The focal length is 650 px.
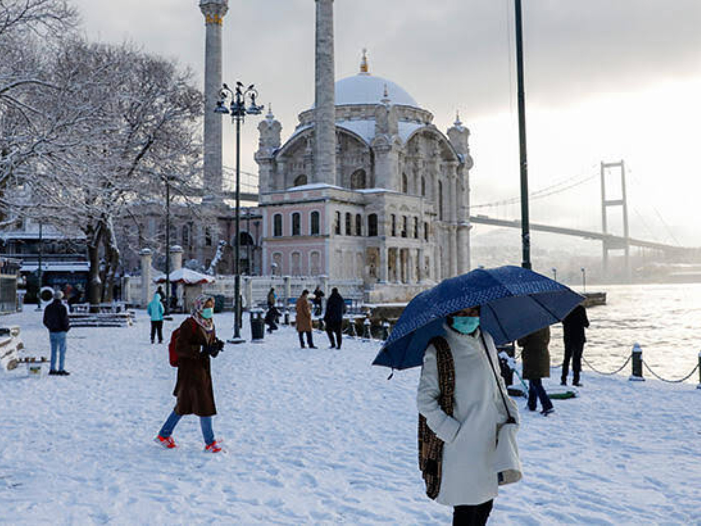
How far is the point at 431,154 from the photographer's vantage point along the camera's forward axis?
212ft

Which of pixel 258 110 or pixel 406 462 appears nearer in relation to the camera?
pixel 406 462

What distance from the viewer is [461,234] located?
225 ft

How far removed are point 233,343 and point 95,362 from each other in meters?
5.08

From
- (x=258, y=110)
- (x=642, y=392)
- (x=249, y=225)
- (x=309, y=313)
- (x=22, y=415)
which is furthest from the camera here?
(x=249, y=225)

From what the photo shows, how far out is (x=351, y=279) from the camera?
152 ft

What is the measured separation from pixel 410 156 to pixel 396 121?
395 cm

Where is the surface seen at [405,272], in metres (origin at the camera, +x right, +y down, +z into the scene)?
(4.46, 0.73, 52.88)

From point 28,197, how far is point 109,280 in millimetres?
15748

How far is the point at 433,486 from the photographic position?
3.19 m

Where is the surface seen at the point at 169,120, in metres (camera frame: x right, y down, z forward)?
(-8.27, -6.50, 30.04)

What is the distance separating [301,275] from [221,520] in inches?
1657

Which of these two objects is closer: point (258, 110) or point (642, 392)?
point (642, 392)

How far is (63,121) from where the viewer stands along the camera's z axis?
1452cm

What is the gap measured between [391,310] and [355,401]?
31.0m

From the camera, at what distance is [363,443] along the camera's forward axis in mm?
6933

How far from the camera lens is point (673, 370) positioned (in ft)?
61.0

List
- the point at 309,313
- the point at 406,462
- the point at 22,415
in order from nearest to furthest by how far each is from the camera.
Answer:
the point at 406,462 < the point at 22,415 < the point at 309,313

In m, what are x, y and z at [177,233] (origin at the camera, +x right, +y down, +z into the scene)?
(-14.61, -2.49, 55.61)

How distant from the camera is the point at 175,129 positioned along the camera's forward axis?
1210 inches

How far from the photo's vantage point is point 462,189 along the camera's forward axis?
6908 centimetres

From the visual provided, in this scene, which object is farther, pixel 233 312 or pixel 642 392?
pixel 233 312

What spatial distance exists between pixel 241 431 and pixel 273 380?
13.5 ft
